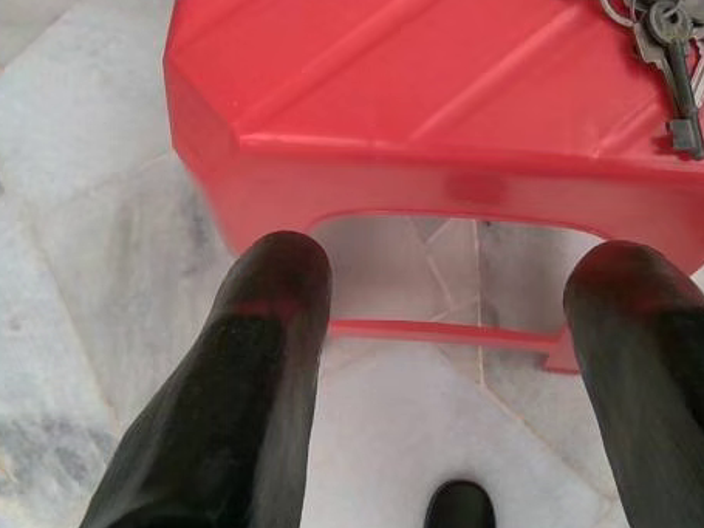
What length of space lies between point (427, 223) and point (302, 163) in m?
0.453

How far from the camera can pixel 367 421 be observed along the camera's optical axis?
0.634 metres

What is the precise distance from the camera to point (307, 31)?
24.1 centimetres

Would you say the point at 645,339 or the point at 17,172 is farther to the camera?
the point at 17,172

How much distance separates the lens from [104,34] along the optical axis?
778mm

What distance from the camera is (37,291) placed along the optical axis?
701 millimetres

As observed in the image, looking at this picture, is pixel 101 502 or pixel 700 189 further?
pixel 700 189

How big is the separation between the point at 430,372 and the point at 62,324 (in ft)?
1.285

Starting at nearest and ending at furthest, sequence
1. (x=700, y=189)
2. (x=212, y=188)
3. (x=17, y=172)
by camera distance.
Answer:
(x=700, y=189) < (x=212, y=188) < (x=17, y=172)

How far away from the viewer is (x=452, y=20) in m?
0.234

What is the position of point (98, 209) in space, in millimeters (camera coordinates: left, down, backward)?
(279, -60, -716)

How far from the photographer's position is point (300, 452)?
3.10 inches

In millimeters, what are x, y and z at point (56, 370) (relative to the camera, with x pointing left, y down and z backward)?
(304, 111, -678)

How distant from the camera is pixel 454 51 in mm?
231

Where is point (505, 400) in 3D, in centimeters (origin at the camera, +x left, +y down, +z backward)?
(-15.6, 13.8, -62.4)

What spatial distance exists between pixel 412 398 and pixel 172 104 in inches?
17.82

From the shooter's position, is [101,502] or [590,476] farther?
[590,476]

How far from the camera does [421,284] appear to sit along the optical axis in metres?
0.662

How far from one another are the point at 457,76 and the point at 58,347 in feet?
1.942

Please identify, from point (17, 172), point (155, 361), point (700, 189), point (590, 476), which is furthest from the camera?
point (17, 172)

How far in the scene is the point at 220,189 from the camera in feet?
0.853

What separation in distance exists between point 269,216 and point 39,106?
2.005 ft

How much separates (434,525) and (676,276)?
1.863 feet
